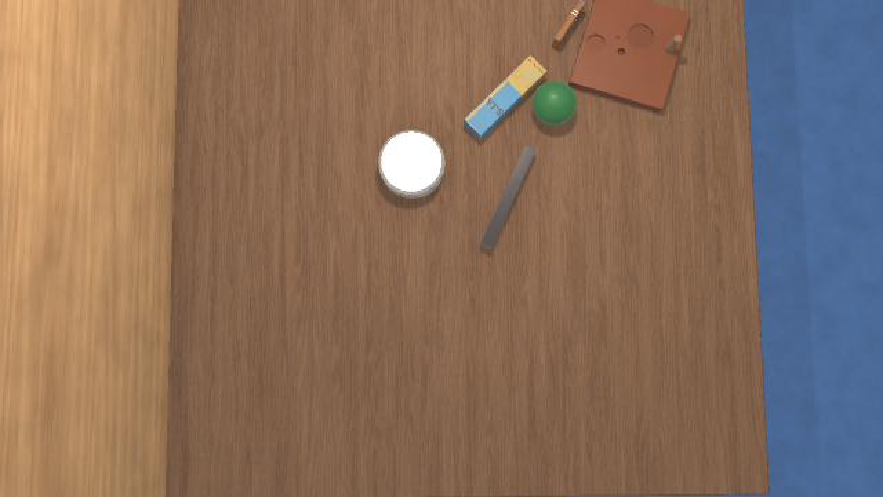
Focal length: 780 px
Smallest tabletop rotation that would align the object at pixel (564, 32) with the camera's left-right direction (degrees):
57
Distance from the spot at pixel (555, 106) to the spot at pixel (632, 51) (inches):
5.5
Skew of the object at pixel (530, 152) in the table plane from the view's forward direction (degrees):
29
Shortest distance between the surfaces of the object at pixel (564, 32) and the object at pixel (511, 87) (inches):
1.4
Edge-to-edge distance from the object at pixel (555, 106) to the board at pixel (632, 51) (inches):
0.4
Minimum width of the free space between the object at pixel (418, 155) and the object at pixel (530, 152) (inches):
3.2
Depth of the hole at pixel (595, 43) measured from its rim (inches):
0.2
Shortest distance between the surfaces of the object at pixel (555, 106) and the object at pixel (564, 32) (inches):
2.1
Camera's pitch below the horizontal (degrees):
84
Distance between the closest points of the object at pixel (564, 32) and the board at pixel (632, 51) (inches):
0.4
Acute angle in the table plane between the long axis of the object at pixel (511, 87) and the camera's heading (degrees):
49
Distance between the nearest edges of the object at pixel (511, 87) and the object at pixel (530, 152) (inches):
1.9
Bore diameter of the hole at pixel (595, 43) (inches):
1.0
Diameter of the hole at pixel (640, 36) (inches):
1.4
